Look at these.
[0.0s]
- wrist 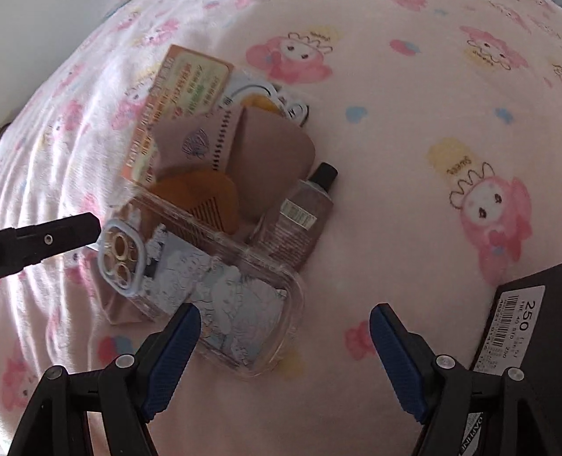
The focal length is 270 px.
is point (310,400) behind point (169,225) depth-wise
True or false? false
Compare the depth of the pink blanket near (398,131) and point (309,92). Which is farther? point (309,92)
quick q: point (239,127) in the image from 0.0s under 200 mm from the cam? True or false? true
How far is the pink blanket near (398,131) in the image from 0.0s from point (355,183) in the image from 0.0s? ~56 mm
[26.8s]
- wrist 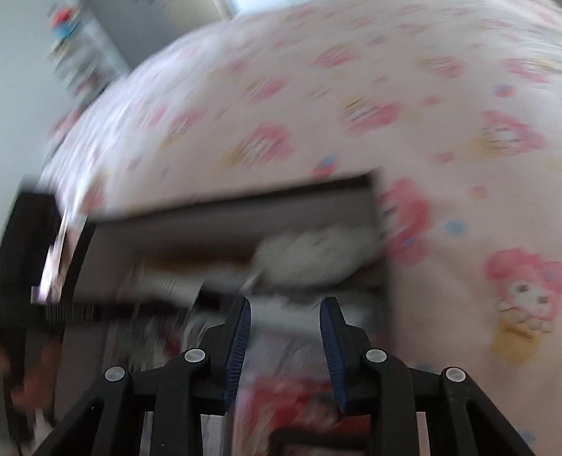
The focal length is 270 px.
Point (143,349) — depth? ~223 mm
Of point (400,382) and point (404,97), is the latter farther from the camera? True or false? true
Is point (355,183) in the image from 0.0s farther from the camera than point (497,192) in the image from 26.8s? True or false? false
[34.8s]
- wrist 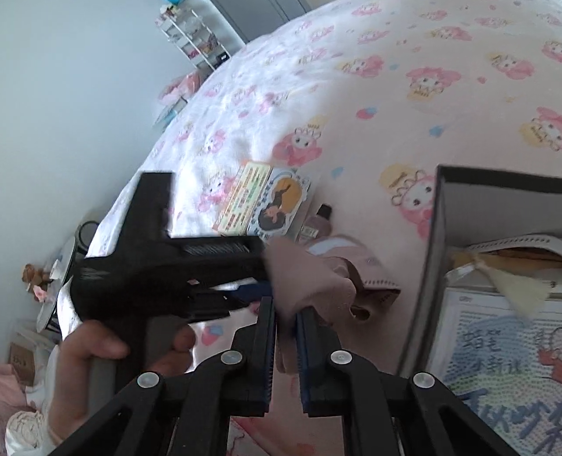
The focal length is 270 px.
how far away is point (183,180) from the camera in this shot ~530 mm
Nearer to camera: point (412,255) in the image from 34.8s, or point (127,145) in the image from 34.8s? point (412,255) in the image from 34.8s
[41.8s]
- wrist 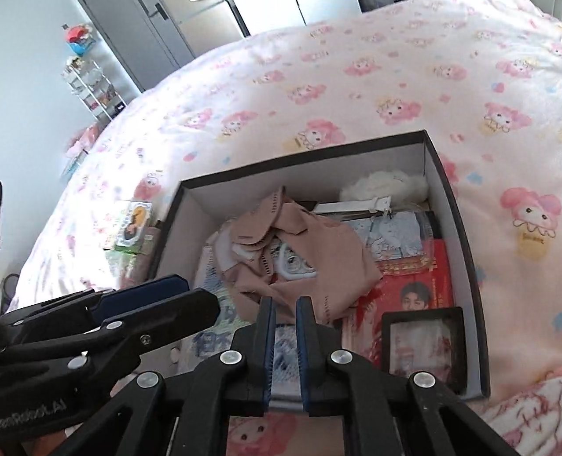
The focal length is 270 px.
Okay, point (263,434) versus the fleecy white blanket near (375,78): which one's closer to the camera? point (263,434)
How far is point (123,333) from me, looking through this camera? ~82 mm
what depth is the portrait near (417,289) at ~215 mm
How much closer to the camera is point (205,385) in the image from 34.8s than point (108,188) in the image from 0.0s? 138 mm
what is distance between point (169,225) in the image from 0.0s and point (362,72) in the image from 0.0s ~195 mm
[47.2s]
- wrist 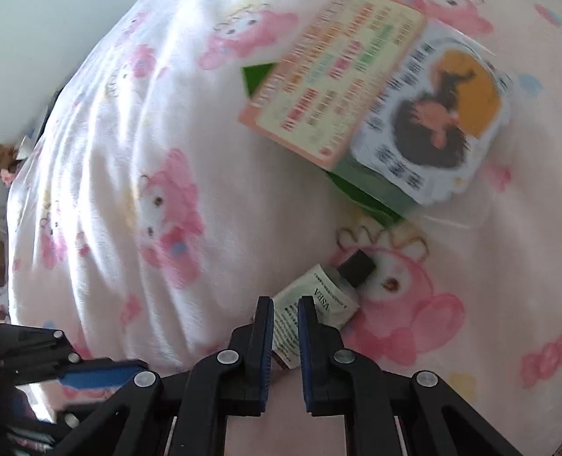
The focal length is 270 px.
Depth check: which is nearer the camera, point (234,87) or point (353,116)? point (353,116)
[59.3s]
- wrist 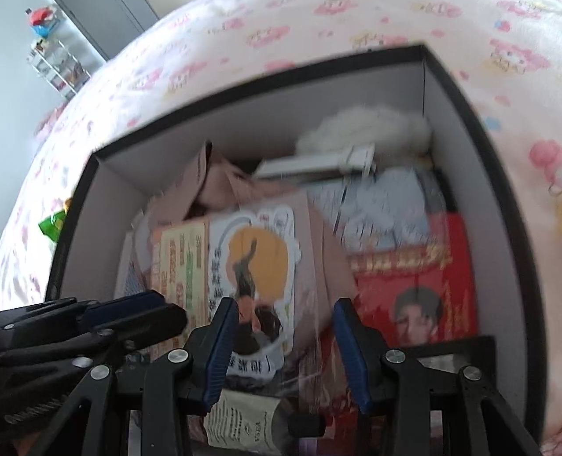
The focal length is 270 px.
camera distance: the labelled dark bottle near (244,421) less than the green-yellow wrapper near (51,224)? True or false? true
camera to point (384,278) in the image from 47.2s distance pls ~115 mm
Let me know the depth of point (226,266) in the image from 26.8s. ~255 mm
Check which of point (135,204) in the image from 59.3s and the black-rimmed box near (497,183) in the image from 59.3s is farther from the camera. point (135,204) in the image from 59.3s
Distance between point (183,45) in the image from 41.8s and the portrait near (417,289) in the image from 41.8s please ~2710 mm
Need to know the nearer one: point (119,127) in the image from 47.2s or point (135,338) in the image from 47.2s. point (135,338) in the image from 47.2s
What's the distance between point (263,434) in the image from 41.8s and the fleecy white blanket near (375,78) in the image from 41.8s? ~639 mm
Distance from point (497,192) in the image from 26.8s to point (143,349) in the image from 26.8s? ~386 mm
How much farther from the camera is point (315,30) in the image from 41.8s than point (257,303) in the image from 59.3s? 622 mm
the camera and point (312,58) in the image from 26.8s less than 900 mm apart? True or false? true
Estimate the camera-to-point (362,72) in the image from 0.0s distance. ~198 mm
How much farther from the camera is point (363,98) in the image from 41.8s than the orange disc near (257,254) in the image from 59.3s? 314 mm
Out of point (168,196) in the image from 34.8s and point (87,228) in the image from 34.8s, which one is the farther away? point (87,228) in the image from 34.8s
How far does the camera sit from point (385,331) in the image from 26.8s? ~164 mm
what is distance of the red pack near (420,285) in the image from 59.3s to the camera ~129 mm
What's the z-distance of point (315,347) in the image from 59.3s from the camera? ~134 mm
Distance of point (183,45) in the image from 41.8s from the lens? ~1994 mm
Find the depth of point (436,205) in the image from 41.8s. ~244 mm
